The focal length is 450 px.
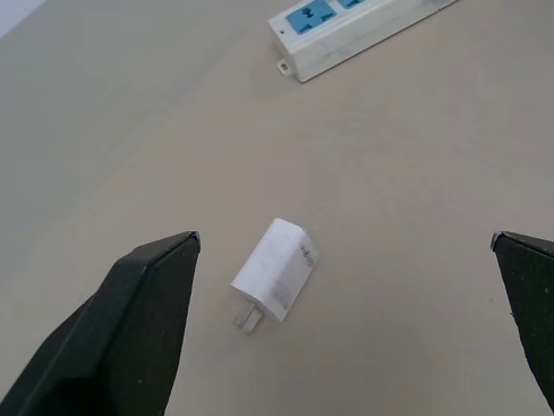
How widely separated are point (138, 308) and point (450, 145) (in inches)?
9.41

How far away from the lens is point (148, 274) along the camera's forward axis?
2.91 inches

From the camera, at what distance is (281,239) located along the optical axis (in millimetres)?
227

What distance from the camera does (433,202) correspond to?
0.249m

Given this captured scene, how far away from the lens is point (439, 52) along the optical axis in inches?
12.15

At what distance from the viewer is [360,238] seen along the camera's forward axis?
25.3 cm

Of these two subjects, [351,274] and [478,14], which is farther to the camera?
[478,14]

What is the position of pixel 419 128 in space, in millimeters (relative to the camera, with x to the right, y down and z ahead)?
(90, -50, 280)

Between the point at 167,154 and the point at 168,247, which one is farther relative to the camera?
the point at 167,154

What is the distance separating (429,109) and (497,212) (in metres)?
0.087

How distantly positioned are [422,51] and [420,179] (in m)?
0.112

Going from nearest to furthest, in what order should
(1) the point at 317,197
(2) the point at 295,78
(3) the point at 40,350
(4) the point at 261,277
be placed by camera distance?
(3) the point at 40,350, (4) the point at 261,277, (1) the point at 317,197, (2) the point at 295,78

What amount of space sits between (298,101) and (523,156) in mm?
158

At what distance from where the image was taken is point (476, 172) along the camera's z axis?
24.9 cm

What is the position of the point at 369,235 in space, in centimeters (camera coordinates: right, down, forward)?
(5.3, 1.5, 25.2)

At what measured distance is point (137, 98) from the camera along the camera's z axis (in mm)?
401

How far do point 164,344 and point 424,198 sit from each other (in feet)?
0.664

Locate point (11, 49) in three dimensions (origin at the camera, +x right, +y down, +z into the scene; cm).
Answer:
(-31.7, -19.0, 55.1)

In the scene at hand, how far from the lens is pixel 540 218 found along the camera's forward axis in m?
0.222

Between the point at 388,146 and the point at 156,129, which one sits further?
the point at 156,129

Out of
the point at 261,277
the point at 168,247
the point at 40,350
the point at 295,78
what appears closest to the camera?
the point at 40,350

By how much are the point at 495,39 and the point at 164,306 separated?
1.004ft

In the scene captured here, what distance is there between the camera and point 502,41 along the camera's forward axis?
29.5cm
